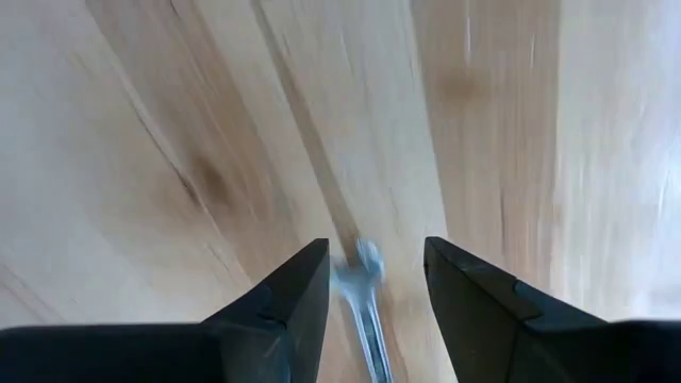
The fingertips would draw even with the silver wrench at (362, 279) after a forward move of 3.0 centimetres.
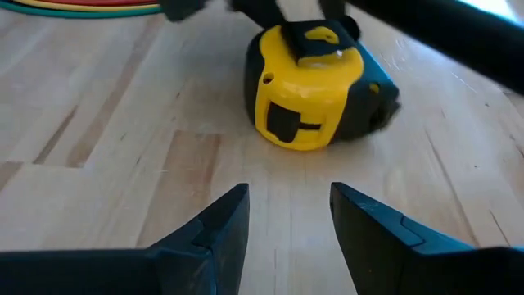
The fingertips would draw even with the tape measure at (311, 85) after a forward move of 4.9 centimetres.
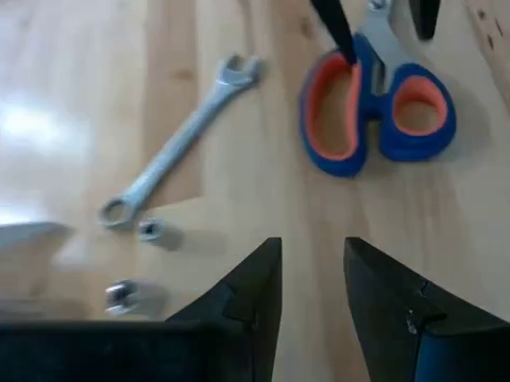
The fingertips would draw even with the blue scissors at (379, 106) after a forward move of 9.0 centimetres.
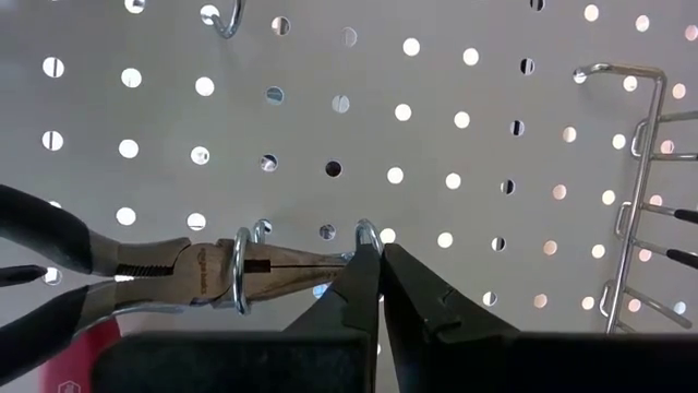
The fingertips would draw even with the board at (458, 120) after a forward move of 10.1 centimetres.
